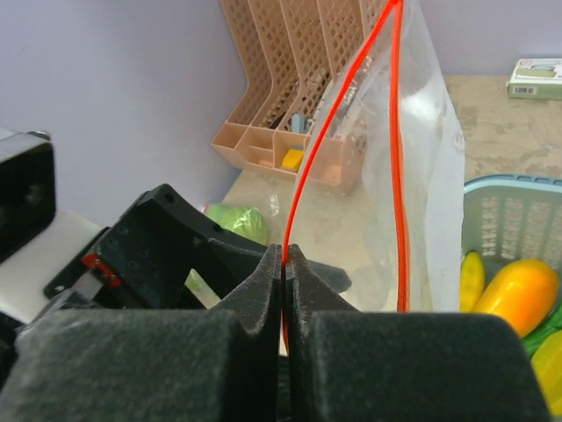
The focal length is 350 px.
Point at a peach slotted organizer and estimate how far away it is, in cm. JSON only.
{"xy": [303, 97], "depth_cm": 72.5}
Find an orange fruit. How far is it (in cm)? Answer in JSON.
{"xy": [520, 288], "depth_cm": 38.6}
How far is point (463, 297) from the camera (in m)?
0.429
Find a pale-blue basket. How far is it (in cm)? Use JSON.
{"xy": [514, 198], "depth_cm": 35.2}
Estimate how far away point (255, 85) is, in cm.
82.5
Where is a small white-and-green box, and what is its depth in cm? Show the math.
Pixel: (537, 77)
Edges: (534, 59), (534, 98)
Apparent size = 98 - 59 = 39 px
True size ~ 6.4 cm
Depth = focal length * true size / apparent size = 350 * 6.4 / 39 = 57.4 cm
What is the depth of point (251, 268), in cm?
19.3
